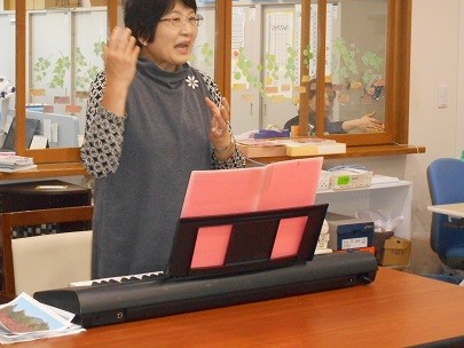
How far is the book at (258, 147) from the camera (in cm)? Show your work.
Endpoints: (238, 147), (286, 147)
Actual span ≈ 21.2 cm
Span in pixels = 286 − 238 = 48 px
Focal length ≈ 1140 px
Depth = focal length × actual span ÷ span in pixels = 1140 × 21.2 ÷ 48 = 503.5 cm
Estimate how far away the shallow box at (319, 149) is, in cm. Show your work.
Endpoints: (285, 149), (346, 146)
Actual span ≈ 28.6 cm
Span in pixels = √((346 − 285)² + (149 − 146)²) = 61 px
Depth = focal length × actual span ÷ span in pixels = 1140 × 28.6 ÷ 61 = 534.5 cm
